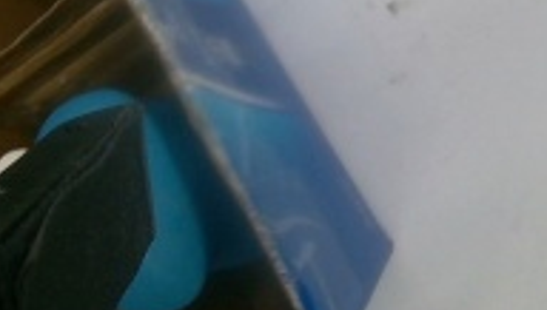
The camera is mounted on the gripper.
> What's the depth of point column 371, row 155 in this frame?
[A] 0.360 meters
[B] 0.075 meters
[C] 0.213 meters
[D] 0.126 meters
[A]
> What's the distance from my viewpoint to point column 448, row 288?
[A] 0.179 meters
[B] 0.090 meters
[C] 0.355 meters
[C]
> In terms of distance to the camera, which is greater: point column 229, row 75 or point column 428, row 69?
[A] point column 229, row 75
[B] point column 428, row 69
[B]
